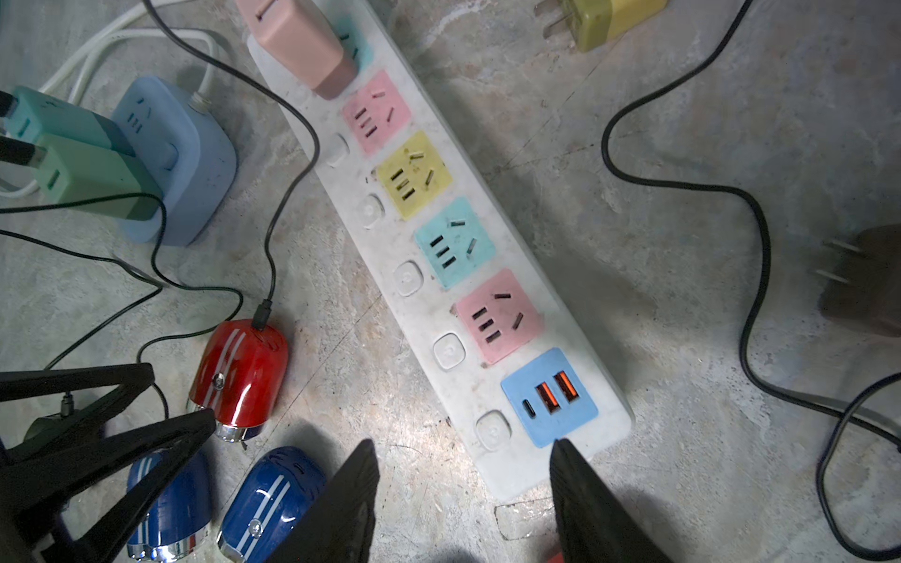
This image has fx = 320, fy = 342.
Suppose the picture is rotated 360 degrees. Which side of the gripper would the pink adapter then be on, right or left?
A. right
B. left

B

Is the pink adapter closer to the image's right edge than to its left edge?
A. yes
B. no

B

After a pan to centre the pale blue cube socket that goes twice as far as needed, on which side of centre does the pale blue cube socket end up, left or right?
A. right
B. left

A

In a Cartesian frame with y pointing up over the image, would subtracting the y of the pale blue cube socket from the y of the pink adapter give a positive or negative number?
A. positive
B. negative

A

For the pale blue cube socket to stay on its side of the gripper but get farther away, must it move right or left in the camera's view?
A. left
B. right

A

